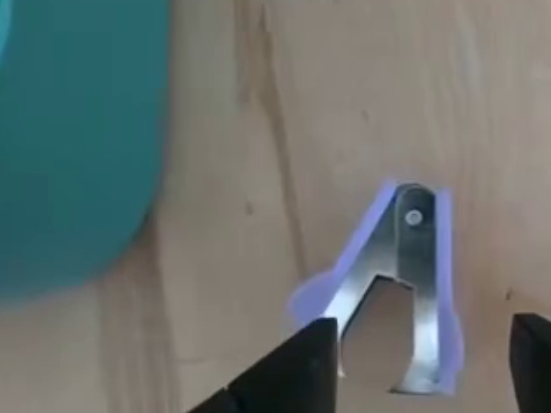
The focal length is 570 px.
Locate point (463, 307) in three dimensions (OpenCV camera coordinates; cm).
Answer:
(5.2, 2.8, 15.1)

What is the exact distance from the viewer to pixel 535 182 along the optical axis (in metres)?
0.15

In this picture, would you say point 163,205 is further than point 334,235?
Yes

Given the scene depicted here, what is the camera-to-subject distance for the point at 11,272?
144 millimetres

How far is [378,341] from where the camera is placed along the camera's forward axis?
0.523ft

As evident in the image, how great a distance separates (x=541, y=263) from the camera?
0.14 m

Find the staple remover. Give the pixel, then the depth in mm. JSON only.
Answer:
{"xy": [414, 251], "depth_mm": 145}

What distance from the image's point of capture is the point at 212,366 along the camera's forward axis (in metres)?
0.18

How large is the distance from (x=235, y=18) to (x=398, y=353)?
115 mm

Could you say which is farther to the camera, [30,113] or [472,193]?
[472,193]

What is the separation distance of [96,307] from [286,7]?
11.3 cm

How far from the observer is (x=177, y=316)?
0.604ft

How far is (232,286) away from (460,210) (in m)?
0.07

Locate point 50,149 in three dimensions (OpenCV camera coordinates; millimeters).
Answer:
(-48, -12, 134)

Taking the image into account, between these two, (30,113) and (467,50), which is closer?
(30,113)

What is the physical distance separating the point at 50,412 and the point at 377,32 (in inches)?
6.32

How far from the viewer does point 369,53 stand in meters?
0.17

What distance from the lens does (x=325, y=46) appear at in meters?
0.17
